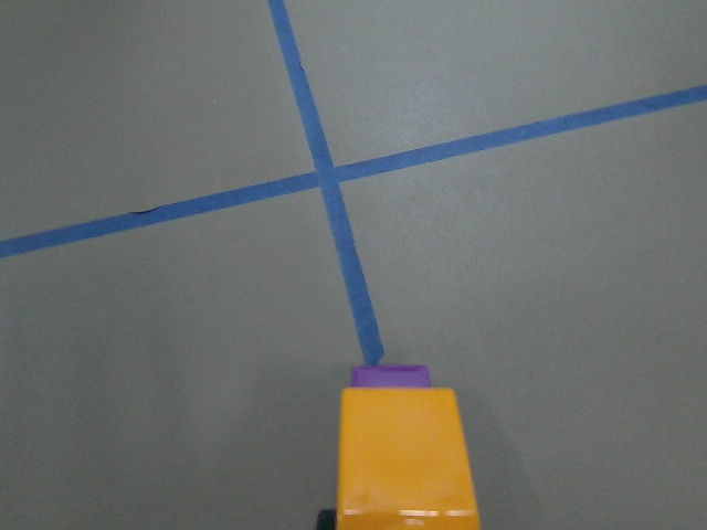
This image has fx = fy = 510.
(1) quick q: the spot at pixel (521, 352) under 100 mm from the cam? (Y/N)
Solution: N
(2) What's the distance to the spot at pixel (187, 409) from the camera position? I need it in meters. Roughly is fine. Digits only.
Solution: 0.22
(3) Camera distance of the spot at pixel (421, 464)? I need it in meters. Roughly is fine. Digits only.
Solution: 0.14
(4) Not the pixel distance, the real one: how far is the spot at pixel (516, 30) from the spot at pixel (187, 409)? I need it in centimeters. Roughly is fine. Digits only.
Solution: 28
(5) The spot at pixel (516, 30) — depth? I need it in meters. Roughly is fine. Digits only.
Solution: 0.31
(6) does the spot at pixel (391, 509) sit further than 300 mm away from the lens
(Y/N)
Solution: N
